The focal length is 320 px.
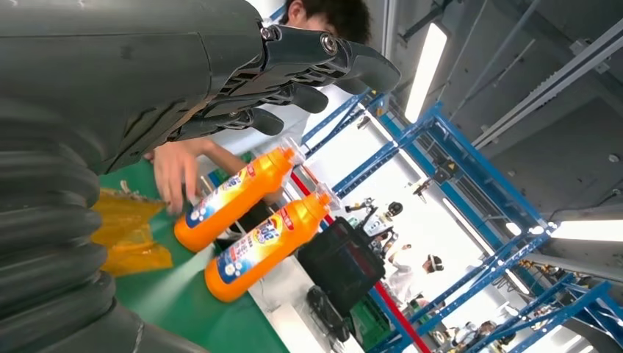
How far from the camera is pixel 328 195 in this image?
2.020 feet
